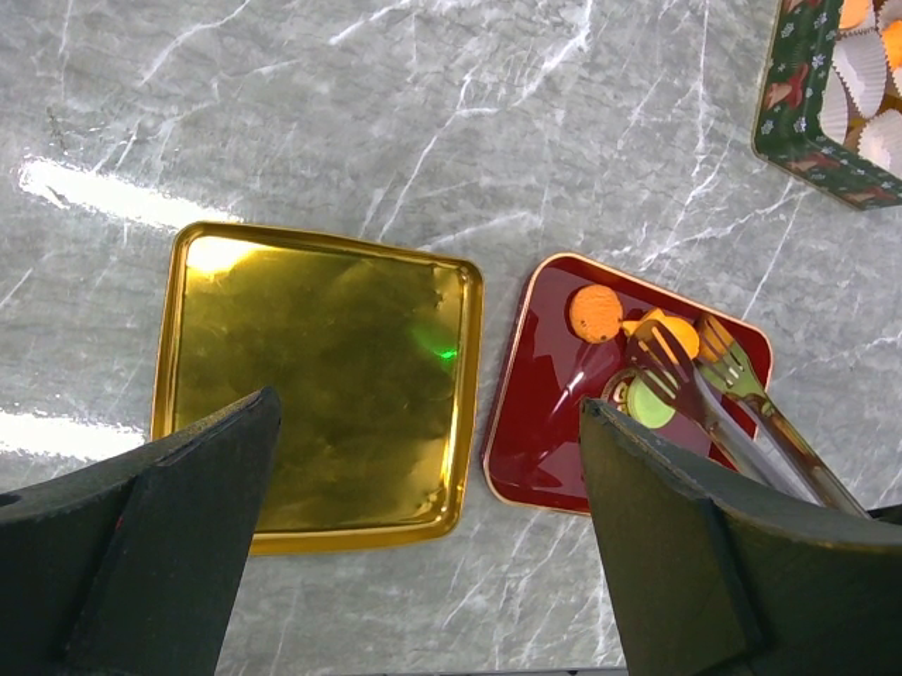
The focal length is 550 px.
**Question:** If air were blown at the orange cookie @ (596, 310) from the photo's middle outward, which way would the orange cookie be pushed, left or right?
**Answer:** Right.

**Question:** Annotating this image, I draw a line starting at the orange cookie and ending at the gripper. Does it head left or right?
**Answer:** Left.

